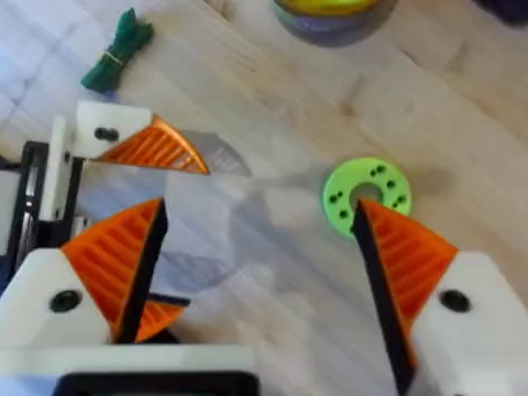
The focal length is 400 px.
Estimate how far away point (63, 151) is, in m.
0.269
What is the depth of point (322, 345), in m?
0.451
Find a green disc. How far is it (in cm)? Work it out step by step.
Location: (363, 175)
Edge pixels: (324, 209), (405, 177)
Size in pixels = sqrt((405 - 324)^2 + (209 - 177)^2) = 87 px
Real size ≈ 8.8 cm
Depth = focal length * real size / size in pixels = 400 * 8.8 / 87 = 40.5 cm
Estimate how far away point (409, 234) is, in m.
0.150
